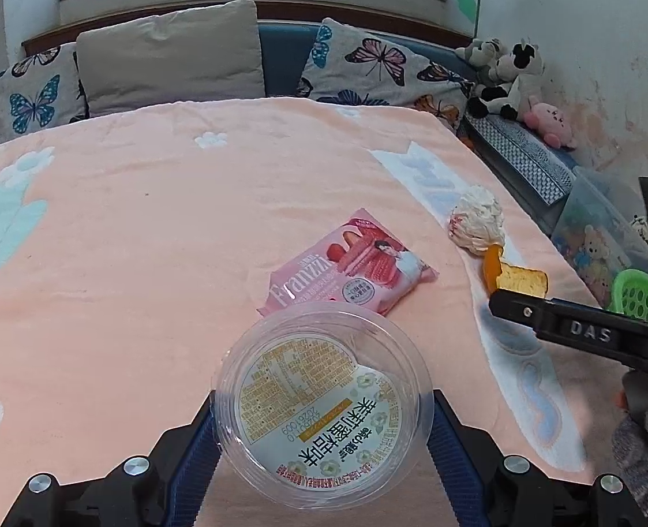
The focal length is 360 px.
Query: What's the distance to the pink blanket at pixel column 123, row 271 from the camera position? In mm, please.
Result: 228 mm.
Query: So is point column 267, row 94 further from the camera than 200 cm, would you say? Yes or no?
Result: No.
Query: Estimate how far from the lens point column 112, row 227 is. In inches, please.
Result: 10.2 in.
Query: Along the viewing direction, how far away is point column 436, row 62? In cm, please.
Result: 114.9 cm.
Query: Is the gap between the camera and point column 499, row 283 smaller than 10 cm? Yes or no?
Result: No.
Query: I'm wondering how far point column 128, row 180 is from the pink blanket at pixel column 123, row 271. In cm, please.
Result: 13.0 cm.
